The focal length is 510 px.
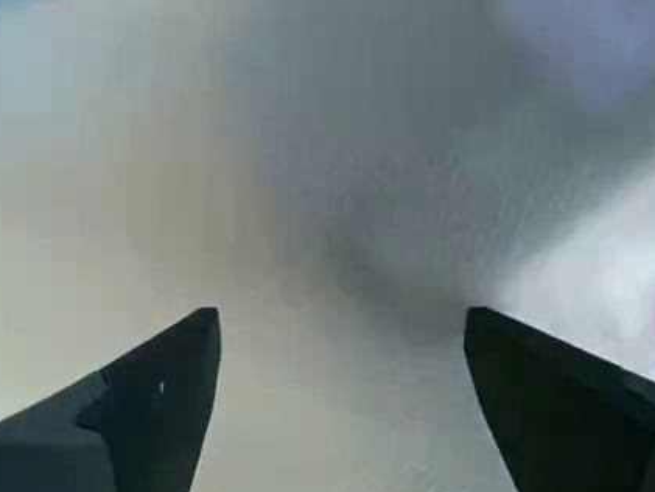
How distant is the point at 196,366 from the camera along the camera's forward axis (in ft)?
0.28

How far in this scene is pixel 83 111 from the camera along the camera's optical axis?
0.17 metres

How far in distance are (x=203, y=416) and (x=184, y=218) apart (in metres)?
0.10

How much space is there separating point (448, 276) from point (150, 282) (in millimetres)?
103

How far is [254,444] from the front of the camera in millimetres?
183

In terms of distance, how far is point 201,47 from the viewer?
6.45 inches

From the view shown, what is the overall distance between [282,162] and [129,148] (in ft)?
0.17

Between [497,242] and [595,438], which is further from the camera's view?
[497,242]

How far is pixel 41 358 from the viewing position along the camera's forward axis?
180 millimetres

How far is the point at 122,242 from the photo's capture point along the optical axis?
0.17 m

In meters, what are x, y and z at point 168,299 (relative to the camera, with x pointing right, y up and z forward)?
(-0.056, -0.019, 0.176)

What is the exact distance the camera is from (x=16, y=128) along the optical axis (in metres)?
0.17

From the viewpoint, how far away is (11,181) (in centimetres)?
17.1

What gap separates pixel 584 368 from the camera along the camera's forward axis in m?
0.08

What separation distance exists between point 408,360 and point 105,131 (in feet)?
0.43

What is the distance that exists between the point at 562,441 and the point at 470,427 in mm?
111

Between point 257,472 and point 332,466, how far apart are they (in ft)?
0.09

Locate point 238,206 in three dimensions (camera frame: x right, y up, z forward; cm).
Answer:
(-3.0, 1.3, 17.1)

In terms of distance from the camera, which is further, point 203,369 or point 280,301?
point 280,301

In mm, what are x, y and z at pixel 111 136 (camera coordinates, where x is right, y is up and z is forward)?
(-74, 37, 168)

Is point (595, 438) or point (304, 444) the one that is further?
point (304, 444)
